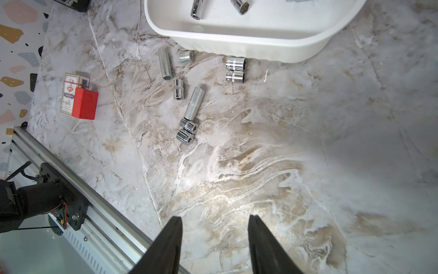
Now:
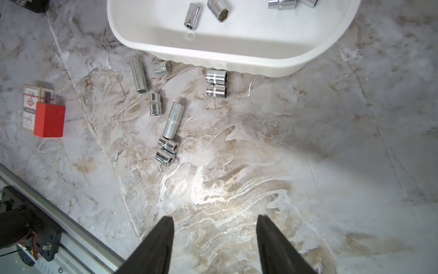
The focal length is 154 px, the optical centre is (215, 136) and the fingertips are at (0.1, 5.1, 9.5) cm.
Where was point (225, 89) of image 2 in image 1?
[243, 75]
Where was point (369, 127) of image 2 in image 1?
[382, 110]
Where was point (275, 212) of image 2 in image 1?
[286, 191]
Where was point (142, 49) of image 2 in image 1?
[172, 36]
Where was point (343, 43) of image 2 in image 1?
[358, 31]
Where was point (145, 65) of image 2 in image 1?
[170, 55]
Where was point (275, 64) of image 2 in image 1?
[291, 44]
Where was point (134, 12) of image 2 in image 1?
[165, 6]
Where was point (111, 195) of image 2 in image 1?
[134, 172]
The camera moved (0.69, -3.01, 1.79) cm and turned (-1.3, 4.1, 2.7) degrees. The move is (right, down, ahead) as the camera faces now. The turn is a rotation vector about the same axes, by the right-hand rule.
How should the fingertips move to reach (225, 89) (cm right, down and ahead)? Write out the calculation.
In image 1: (243, 75)
Lens distortion: small
Corrected for the turn = (243, 75) rotated by (1.3, -4.1, -2.7) degrees = (229, 71)
Shift in y = 71 - 89 = -18 px
Pixels from centre = 71 - 136 = -65 px
Depth = (focal length * move down - pixels from centre * move ahead) / shift = (154 * (-3.01) - (-65) * 1.79) / (-18) = (-463.54 - (-116.35)) / (-18) = -347.19 / (-18) = 19.3 cm
Right of the camera: about 1.2 cm
Down from the camera: about -5.4 cm
From the fingertips = (right, down, depth) - fingertips = (1.2, -5.4, 19.3) - (0.1, 5.1, 9.5) = (1.1, -10.5, 9.8) cm
Between the fingers? no
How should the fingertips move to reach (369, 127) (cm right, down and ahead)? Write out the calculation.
In image 1: (382, 110)
Lens distortion: small
Corrected for the turn = (382, 110) rotated by (1.3, -4.1, -2.7) degrees = (359, 101)
Shift in y = 101 - 127 = -26 px
Pixels from centre = 101 - 136 = -35 px
Depth = (focal length * move down - pixels from centre * move ahead) / shift = (154 * (-3.01) - (-35) * 1.79) / (-26) = (-463.54 - (-62.65)) / (-26) = -400.89 / (-26) = 15.4 cm
Right of the camera = (x - centre x) * depth / focal length = (369 - 215) * 15.4 / 154 = 15.4 cm
Down from the camera = (y - centre y) * depth / focal length = (127 - 136) * 15.4 / 154 = -0.9 cm
From the fingertips = (right, down, depth) - fingertips = (15.4, -0.9, 15.4) - (0.1, 5.1, 9.5) = (15.3, -6.0, 5.9) cm
Between the fingers? no
